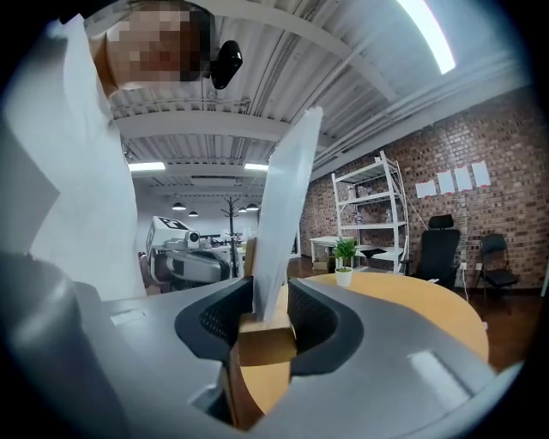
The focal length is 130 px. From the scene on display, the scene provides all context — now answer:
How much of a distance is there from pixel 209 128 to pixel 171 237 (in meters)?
2.350

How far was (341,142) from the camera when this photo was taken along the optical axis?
2.356 m

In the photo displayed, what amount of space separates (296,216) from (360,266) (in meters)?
3.099

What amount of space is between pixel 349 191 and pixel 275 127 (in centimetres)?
184.0

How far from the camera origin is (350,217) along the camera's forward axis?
2.787 metres

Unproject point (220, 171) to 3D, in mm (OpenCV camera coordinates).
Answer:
(-1656, -1407, 3819)

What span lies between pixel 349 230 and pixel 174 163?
5251 millimetres

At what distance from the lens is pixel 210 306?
62mm

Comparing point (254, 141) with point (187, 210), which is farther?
point (187, 210)

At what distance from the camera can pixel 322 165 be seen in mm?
3649

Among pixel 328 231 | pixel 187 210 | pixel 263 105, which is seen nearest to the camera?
pixel 263 105

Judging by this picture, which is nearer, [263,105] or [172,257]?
[172,257]

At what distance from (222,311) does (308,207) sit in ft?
15.097

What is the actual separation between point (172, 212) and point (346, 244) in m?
6.352

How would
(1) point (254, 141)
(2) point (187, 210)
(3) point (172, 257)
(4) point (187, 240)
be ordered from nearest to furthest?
(3) point (172, 257) → (4) point (187, 240) → (1) point (254, 141) → (2) point (187, 210)

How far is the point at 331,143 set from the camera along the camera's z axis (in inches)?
108.68

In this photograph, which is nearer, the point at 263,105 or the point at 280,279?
the point at 280,279

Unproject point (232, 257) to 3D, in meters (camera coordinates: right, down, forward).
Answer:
(-0.814, 0.850, 2.478)

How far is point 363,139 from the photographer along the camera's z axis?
2178 millimetres

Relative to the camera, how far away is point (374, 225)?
1.673 meters

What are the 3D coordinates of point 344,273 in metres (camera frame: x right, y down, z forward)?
(0.422, 0.348, 0.677)

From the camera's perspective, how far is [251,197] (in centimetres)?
565.8

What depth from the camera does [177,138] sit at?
2.318m
